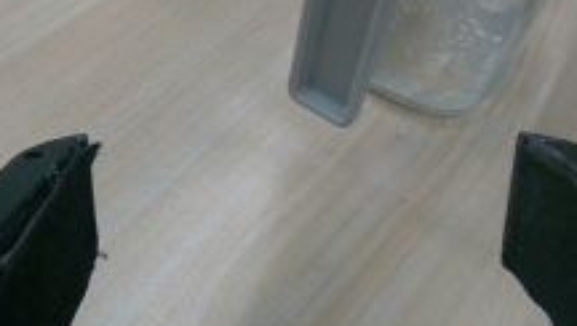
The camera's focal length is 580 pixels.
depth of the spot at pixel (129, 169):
17.7 centimeters
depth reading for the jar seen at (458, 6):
16.5 centimeters
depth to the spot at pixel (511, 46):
18.3 centimeters
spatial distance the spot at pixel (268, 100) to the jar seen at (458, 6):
6.9 centimeters
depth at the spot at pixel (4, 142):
17.7 centimeters
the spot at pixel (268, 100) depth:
20.0 centimeters
